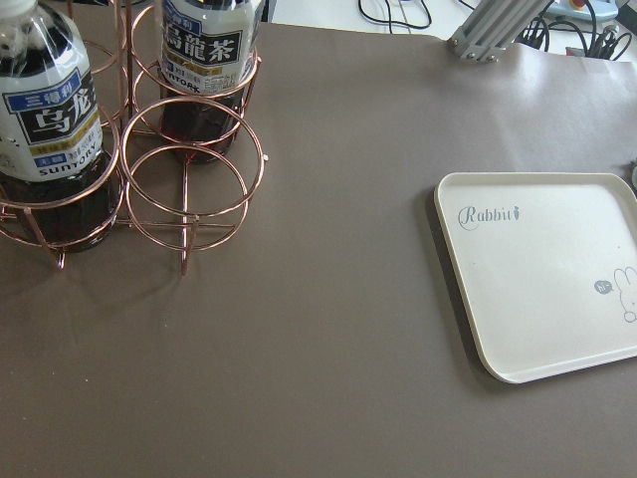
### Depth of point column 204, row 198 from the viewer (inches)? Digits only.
16.0

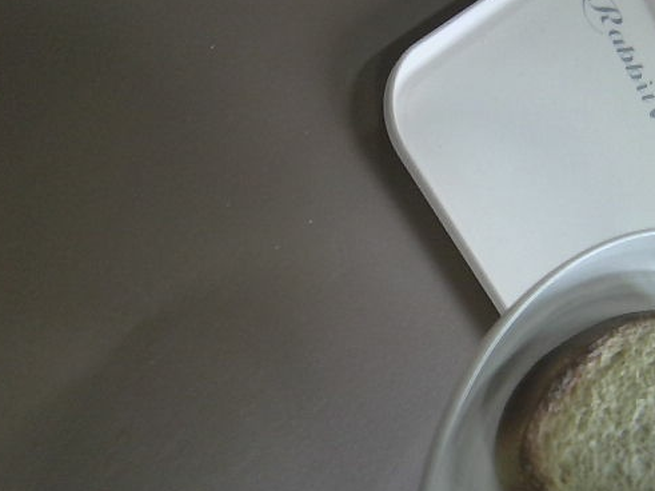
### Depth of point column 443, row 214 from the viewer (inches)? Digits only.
10.6

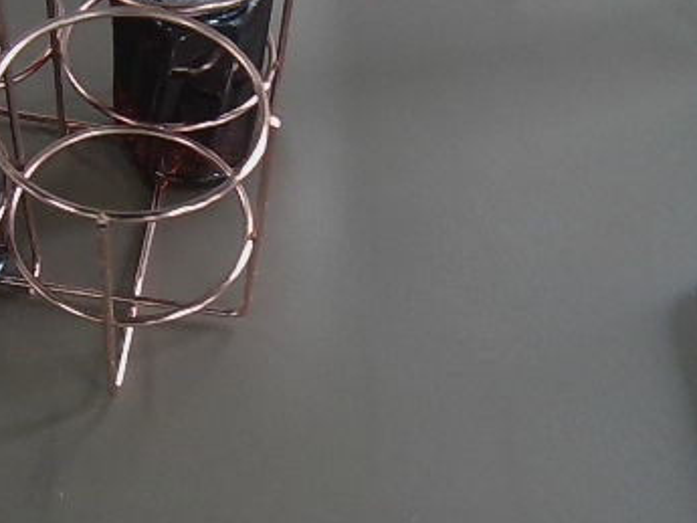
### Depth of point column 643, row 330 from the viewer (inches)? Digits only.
16.5

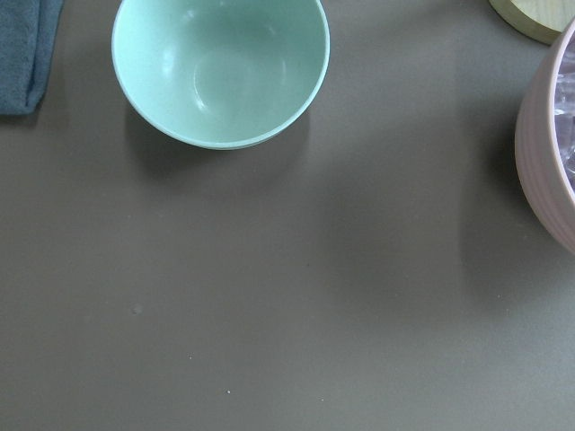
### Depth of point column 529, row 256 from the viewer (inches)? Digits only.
12.0

